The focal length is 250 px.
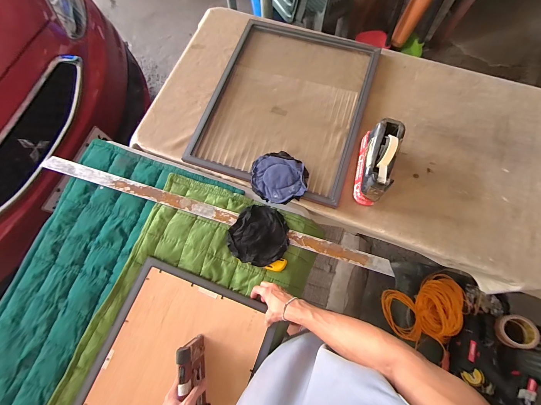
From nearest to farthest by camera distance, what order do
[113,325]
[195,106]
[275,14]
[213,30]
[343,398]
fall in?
[343,398]
[113,325]
[195,106]
[213,30]
[275,14]

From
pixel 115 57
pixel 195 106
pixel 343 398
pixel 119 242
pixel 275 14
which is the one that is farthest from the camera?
pixel 275 14

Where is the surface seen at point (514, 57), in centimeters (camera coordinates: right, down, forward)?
(163.0, -96.7, 166.5)

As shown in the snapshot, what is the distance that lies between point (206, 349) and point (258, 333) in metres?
0.127

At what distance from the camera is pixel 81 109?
102.0cm

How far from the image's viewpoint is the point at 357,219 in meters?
0.677

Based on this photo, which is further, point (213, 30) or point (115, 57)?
point (115, 57)

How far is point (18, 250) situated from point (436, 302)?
151.3 cm

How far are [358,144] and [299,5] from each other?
102.6 centimetres

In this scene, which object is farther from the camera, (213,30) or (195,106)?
(213,30)

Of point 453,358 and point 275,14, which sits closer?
point 453,358

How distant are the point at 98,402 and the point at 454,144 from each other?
111.9cm

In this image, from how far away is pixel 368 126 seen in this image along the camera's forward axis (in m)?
0.745

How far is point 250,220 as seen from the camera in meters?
0.670

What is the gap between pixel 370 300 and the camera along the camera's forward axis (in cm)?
131.8

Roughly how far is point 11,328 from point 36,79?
2.642 feet

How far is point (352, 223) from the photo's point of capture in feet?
2.233

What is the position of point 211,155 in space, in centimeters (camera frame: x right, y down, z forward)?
(-18.5, -14.6, 78.0)

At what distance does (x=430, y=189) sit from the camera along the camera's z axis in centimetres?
68.9

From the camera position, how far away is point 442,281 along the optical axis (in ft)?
2.971

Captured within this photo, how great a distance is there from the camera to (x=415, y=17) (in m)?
1.501

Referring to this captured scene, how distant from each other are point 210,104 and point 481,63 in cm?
200.1

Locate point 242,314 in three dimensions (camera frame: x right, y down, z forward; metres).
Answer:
(-0.068, 0.277, 0.618)
